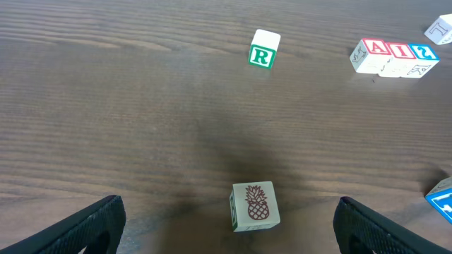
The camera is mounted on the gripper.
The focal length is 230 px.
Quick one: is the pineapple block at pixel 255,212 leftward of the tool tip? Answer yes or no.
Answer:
no
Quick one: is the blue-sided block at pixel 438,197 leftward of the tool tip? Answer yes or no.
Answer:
no
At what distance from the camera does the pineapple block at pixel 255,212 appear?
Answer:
15.7 centimeters
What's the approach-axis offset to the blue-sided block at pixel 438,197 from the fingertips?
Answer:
7.9 centimeters
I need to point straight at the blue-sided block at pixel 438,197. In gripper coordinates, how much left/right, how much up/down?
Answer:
18.3 centimeters right; 6.9 centimeters down
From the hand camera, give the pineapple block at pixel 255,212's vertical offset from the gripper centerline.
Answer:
4.9 centimeters down
